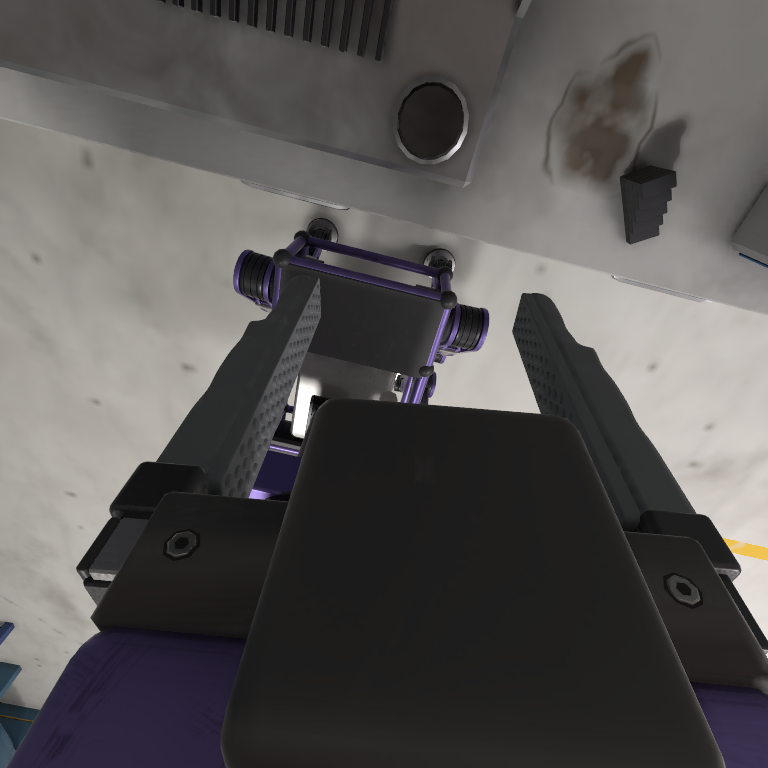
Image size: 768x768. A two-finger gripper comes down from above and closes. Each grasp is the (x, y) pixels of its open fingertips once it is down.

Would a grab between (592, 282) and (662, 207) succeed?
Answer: No

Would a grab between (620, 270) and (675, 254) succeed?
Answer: No

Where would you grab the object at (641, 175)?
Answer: [[614, 218], [674, 197]]

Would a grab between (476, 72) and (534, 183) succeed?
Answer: No

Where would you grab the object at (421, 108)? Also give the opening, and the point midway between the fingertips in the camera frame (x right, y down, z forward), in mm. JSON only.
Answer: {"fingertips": [[392, 155], [471, 87]], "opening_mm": 65, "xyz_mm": [32, -179, 295]}

